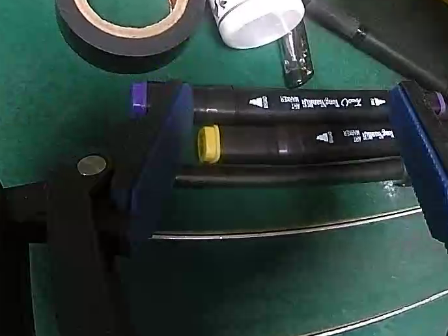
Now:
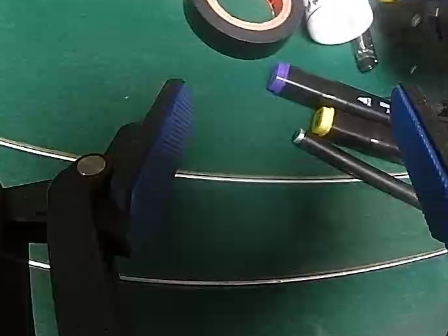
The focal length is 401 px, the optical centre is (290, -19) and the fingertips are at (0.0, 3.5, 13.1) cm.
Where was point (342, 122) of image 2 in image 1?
[237, 147]
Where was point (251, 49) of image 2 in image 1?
[129, 63]
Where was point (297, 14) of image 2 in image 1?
[195, 13]
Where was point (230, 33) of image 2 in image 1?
[97, 44]
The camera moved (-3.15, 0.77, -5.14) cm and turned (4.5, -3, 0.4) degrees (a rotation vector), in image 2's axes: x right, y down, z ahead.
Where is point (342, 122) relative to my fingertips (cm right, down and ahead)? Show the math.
In image 1: (237, 147)
Lens distortion: noticeable, but triangulation still works here
Corrected for the turn = (237, 147) rotated by (-4.5, 3, -0.4) degrees = (258, 184)
Parallax in x = 258 - 342 = -84 px
Pixels from centre = 258 - 290 = -32 px
Depth = (focal length × move right - pixels from centre × move ahead) / parallax = (401 × (-3.15) - (-32) × (-5.14)) / (-84) = (-1263.15 - 164.48) / (-84) = -1427.63 / (-84) = 17.0 cm
Right of the camera ≈ 2.3 cm
Down from the camera ≈ 6.2 cm
Offset = (right, down, depth) - fingertips = (2.3, 6.2, 17.0) - (0.0, 3.5, 13.1) = (2.3, 2.7, 3.9) cm
Would the fingertips close on that exact spot? no
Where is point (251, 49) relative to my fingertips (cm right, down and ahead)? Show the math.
In image 1: (129, 63)
Lens distortion: too large to triangulate
Depth by eye ≈ 18.5 cm
Right of the camera = (x - centre x) × depth / focal length = (251 - 290) × 18.5 / 401 = -1.8 cm
Down from the camera = (y - centre y) × depth / focal length = (49 - (-19)) × 18.5 / 401 = 3.1 cm
Offset = (right, down, depth) - fingertips = (-1.8, 3.1, 18.5) - (0.0, 3.5, 13.1) = (-1.8, -0.4, 5.4) cm
Would the fingertips close on that exact spot? no
